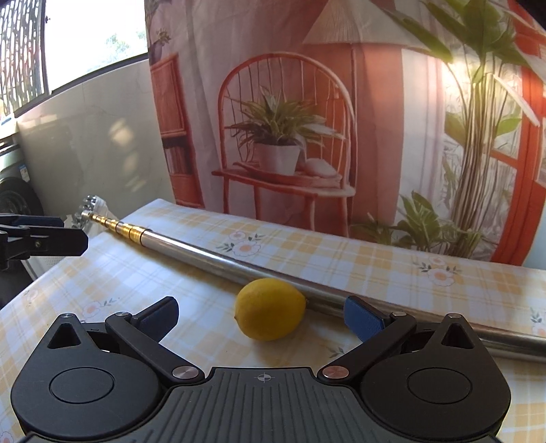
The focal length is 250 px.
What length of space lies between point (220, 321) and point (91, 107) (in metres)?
1.276

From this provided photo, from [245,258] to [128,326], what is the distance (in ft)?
0.872

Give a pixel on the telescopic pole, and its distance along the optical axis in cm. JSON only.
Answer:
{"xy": [212, 257], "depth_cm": 30.1}

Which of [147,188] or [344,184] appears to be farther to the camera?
[147,188]

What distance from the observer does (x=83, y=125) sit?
0.959 metres

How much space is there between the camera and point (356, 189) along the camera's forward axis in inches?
23.35

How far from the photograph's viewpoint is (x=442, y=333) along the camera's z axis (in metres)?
0.064

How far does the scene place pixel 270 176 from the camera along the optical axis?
714 millimetres

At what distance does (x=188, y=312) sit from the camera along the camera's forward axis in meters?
0.262

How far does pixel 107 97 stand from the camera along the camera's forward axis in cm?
92.6

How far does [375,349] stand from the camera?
0.064 meters

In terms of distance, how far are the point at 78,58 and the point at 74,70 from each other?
84mm

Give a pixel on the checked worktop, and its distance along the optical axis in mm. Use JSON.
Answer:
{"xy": [119, 273], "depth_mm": 333}

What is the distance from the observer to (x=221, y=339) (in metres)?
0.230

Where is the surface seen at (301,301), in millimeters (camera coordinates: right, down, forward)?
(34, 55, 214)

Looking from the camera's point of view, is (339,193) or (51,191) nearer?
(339,193)

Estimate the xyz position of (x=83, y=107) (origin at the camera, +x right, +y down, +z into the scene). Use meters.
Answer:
(-0.888, -0.651, 0.917)

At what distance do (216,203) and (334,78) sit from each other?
0.582 metres

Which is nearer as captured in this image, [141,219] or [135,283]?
[135,283]
